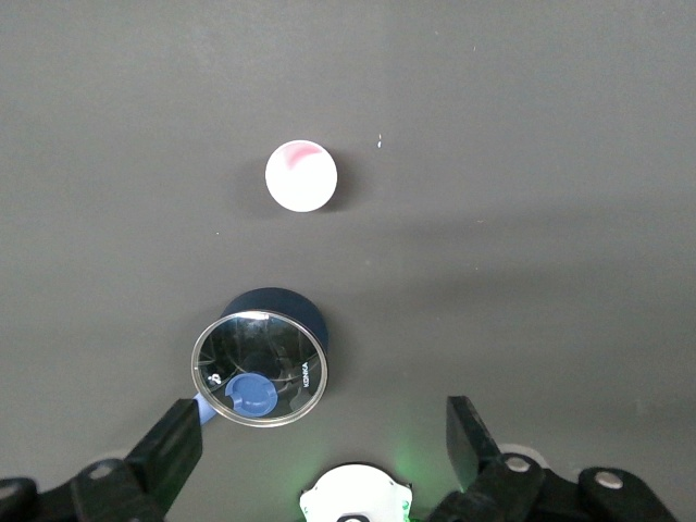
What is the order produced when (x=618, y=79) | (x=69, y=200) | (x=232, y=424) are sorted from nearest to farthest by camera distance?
(x=618, y=79)
(x=69, y=200)
(x=232, y=424)

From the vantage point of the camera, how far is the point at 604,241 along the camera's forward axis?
554mm

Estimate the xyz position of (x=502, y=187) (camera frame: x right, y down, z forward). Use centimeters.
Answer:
(19.1, -9.8, 53.0)

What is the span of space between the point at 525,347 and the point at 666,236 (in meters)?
0.23

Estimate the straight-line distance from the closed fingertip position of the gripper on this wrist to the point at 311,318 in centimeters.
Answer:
39.2

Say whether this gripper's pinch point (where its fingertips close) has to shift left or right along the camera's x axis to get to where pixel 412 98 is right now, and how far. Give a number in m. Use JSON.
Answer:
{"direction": "right", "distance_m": 0.082}

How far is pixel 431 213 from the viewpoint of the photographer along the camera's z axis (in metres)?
0.54

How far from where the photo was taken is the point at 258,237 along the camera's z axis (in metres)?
0.56

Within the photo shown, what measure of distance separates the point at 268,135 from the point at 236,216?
11.2 centimetres

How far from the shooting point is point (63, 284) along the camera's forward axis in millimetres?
580

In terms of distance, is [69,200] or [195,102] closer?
[195,102]

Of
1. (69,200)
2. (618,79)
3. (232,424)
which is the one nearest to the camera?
(618,79)

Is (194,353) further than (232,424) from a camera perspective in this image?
No

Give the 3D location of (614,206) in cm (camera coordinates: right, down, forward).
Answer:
(33.8, -7.6, 53.7)

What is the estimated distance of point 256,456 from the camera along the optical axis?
0.68 m

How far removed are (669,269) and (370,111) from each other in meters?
0.45

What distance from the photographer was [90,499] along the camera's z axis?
0.09 m

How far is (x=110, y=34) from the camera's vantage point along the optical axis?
47.4cm

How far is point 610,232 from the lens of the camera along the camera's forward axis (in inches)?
21.61

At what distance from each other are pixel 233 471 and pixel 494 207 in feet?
1.91

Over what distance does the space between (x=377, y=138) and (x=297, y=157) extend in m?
0.10

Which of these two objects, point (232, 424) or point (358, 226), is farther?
point (232, 424)

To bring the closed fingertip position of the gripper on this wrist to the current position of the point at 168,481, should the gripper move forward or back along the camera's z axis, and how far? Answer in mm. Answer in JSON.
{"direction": "back", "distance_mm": 40}

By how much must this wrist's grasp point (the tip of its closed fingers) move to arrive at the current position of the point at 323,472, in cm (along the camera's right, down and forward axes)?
(-3.6, 27.9, 52.7)

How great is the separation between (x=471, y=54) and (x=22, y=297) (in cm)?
67.3

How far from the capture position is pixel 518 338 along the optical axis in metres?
0.60

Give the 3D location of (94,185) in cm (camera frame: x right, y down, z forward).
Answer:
(-32.8, -10.2, 53.3)
